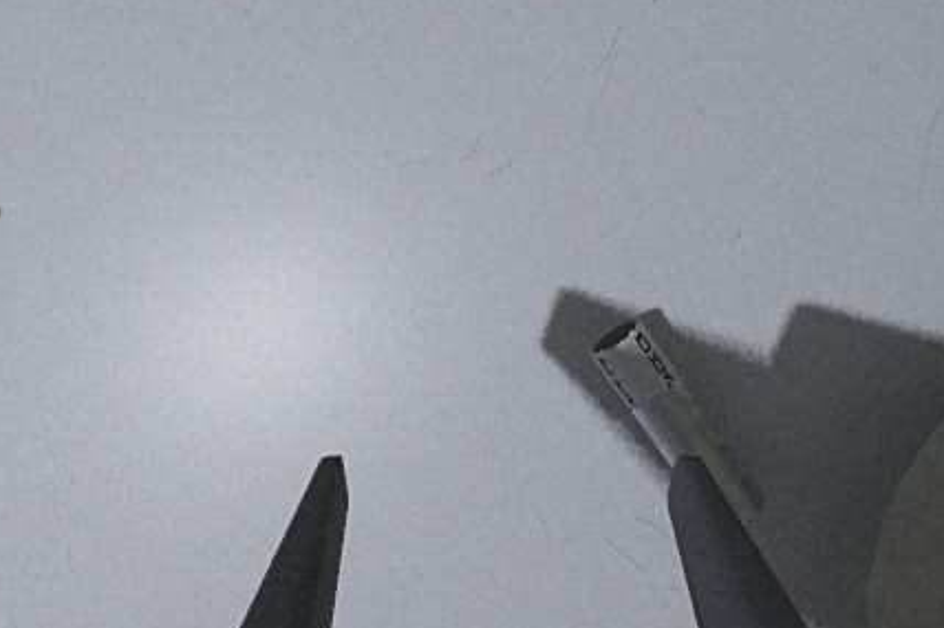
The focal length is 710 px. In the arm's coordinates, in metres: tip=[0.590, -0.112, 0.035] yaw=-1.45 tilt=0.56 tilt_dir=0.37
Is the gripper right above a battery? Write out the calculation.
Battery: at (673, 413)
Going straight down, the gripper lands at: (529, 375)
Offset right in the picture ≈ 0.034 m
Offset up in the picture ≈ -0.003 m
Picture right, in the arm's axes = (cos(yaw), sin(yaw)) = (cos(-1.45), sin(-1.45)) = (0.121, -0.993)
Picture up, in the arm's axes = (-sin(yaw), cos(yaw)) = (0.993, 0.121)
Move = offset right · picture right + offset up · picture up = 0.034 · (0.121, -0.993) + (-0.003) · (0.993, 0.121) = (0.001, -0.034) m
Target = tip + move = (0.590, -0.112) + (0.001, -0.034) = (0.591, -0.146) m
Distance to move = √(0.001² + (-0.034)²) = 0.034 m
Lined up (within 0.02 m)? 0.034 ≥ 0.02, so no
